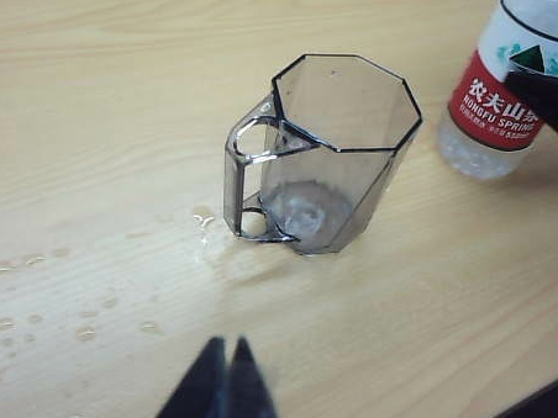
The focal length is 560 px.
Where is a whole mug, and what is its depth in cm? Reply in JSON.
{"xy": [340, 118], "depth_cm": 34.8}
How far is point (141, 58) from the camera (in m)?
0.468
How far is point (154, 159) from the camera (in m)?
0.390
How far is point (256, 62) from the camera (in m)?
0.490
